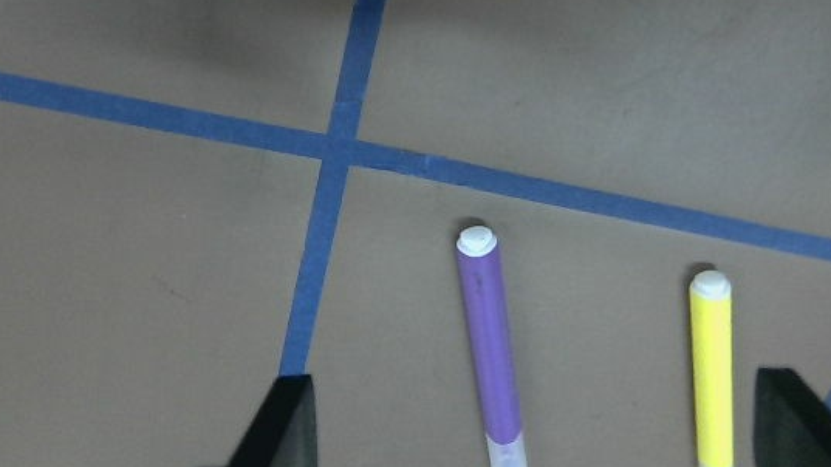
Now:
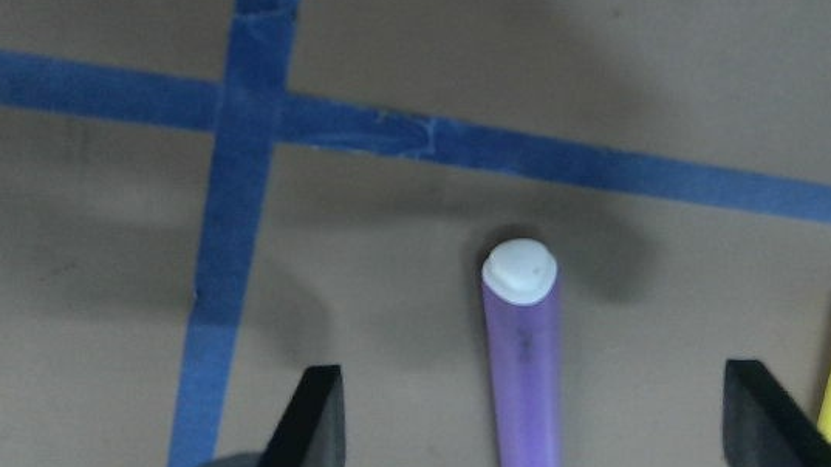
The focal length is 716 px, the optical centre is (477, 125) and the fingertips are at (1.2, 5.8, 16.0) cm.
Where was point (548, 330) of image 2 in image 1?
[493, 276]
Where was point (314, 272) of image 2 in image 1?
[367, 238]
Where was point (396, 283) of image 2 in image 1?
[415, 247]
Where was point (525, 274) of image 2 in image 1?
[476, 241]
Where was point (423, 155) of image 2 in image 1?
[423, 175]
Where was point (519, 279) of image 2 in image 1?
[473, 243]
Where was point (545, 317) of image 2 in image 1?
[490, 268]
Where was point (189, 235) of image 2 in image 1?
[305, 214]
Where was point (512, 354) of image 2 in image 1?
[473, 288]
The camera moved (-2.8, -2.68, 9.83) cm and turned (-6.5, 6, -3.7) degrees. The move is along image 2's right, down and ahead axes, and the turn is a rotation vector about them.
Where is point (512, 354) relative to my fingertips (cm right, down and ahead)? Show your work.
In image 1: (473, 288)
Lens distortion: small
Without the rotation = (473, 288) rotated by (6.5, -6, 3.7) degrees = (391, 202)
Shift in y = 202 − 354 = -152 px
Pixels from centre = 202 − 125 = 77 px
Depth = (focal length × move down − pixels from centre × move ahead) ÷ shift = (716 × (-2.68) − 77 × 9.83) ÷ (-152) = (-1918.88 − 756.91) ÷ (-152) = -2675.79 ÷ (-152) = 17.6 cm
Right of the camera = (x − centre x) × depth ÷ focal length = (512 − 477) × 17.6 ÷ 716 = 0.9 cm
Down from the camera = (y − centre y) × depth ÷ focal length = (354 − 125) × 17.6 ÷ 716 = 5.6 cm
From the fingertips = (right, down, depth) − fingertips = (0.9, 5.6, 17.6) − (1.2, 5.8, 16.0) = (-0.3, -0.2, 1.6) cm
Between the fingers? no
